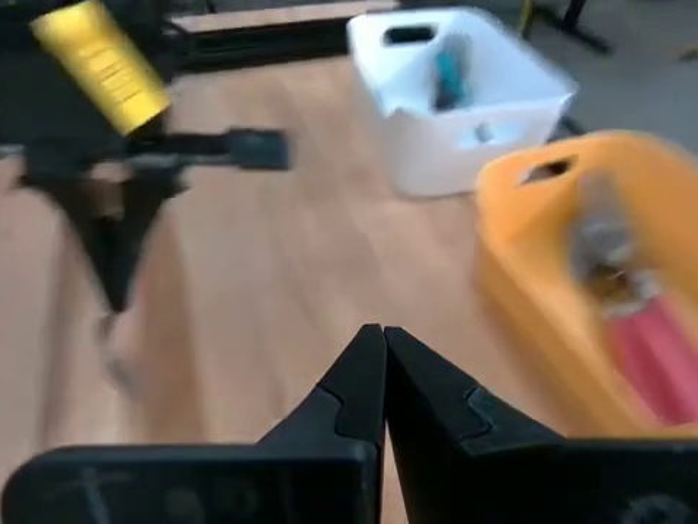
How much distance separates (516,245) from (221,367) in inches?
8.81

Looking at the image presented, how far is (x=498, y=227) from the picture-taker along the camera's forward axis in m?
0.333

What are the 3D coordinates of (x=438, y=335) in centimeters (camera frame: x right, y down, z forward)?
(5.6, 4.6, 30.0)

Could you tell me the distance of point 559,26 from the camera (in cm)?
300.0

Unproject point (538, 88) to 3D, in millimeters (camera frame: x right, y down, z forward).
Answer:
(158, -145, 393)

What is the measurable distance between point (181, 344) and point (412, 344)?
228 millimetres

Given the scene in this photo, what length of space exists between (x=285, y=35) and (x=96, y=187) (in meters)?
0.440

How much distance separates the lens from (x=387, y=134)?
0.380 m

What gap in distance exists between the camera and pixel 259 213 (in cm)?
37.5

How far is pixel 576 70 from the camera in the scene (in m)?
2.581

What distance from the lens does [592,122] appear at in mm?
2204

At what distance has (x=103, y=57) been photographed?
0.182 metres

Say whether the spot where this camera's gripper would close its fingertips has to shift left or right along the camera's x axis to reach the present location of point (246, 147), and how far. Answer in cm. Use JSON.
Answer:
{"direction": "left", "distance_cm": 5.9}

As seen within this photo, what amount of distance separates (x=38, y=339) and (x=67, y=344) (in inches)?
0.76

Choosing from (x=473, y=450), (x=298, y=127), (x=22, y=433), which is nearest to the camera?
(x=473, y=450)

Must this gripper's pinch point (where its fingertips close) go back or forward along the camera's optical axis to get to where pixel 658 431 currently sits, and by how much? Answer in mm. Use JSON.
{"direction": "forward", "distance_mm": 95}

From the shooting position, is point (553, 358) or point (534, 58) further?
point (534, 58)

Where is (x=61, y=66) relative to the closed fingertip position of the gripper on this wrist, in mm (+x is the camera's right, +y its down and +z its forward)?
(-124, -96, 75)

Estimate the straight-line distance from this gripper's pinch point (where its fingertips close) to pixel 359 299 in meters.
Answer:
0.209

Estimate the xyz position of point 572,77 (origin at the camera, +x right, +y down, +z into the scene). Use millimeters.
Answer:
(1193, -985, 2524)

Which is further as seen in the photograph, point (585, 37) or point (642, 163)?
point (585, 37)

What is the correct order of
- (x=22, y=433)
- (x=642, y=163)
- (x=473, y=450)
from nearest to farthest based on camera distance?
(x=473, y=450)
(x=22, y=433)
(x=642, y=163)

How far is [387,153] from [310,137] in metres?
0.096

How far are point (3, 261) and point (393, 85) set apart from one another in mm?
385

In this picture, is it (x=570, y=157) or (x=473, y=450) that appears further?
(x=570, y=157)

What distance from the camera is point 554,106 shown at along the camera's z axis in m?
0.347

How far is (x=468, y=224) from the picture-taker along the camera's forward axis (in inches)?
14.75
